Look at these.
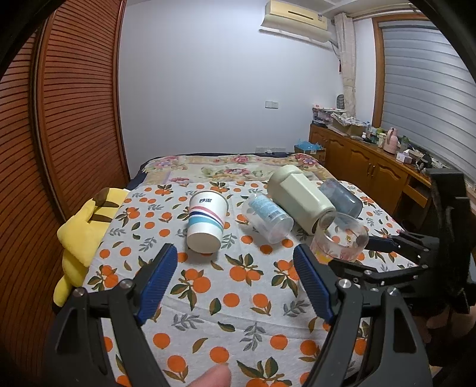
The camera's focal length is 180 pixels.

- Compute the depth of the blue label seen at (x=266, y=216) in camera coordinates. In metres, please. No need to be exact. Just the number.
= 0.28
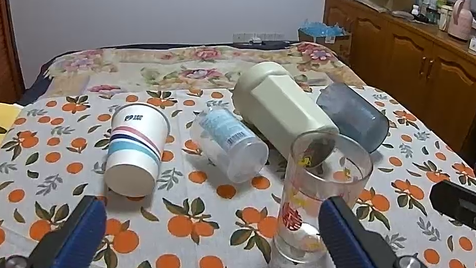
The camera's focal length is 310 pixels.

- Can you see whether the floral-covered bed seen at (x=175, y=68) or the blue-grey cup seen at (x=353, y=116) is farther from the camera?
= floral-covered bed
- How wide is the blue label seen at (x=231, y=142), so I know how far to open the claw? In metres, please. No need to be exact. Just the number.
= 0.04
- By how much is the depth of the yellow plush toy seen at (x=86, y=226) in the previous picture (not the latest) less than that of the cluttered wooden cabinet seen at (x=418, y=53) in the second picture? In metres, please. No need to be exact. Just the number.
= 1.04
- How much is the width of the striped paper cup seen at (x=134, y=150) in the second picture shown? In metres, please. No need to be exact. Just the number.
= 0.06
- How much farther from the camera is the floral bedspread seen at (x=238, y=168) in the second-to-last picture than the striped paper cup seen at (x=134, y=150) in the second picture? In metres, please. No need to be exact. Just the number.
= 0.97
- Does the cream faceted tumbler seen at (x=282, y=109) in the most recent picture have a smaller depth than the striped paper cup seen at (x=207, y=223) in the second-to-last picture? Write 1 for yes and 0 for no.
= 0
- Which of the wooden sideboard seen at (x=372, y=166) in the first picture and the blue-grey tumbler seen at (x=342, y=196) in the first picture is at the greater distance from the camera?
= wooden sideboard
